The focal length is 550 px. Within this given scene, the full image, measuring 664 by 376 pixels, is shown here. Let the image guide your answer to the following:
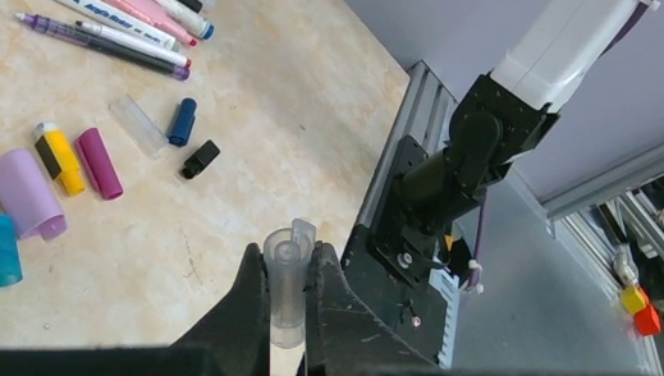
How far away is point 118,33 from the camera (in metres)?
0.361

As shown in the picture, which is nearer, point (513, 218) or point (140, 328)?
point (140, 328)

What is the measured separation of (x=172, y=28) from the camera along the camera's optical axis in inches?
15.94

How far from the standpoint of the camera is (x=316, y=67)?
563mm

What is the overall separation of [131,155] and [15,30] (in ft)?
0.326

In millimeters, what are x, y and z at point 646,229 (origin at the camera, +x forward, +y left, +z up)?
(1263, -692, -91)

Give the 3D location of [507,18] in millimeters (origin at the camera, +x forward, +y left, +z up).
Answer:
(736, -227, 222)

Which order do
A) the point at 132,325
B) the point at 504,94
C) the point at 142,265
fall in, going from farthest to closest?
1. the point at 504,94
2. the point at 142,265
3. the point at 132,325

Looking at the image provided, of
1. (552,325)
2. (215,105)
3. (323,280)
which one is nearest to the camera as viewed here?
(323,280)

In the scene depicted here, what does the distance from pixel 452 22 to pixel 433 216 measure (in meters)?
0.352

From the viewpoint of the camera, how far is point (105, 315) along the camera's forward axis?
0.270 meters

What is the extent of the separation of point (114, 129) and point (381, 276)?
24.0 cm

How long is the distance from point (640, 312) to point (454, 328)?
0.535m

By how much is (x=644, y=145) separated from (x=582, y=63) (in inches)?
16.45

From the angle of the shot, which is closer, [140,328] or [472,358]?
[140,328]

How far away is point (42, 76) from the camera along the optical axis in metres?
0.310

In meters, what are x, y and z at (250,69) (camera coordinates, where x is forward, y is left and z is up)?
(0.472, 0.071, 0.102)

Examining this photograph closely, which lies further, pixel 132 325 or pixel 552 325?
pixel 552 325

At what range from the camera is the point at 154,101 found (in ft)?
1.209

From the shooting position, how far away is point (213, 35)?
457 millimetres

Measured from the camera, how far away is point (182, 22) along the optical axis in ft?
1.387

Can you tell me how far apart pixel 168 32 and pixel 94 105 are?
102mm

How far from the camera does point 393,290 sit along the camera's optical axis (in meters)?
0.457
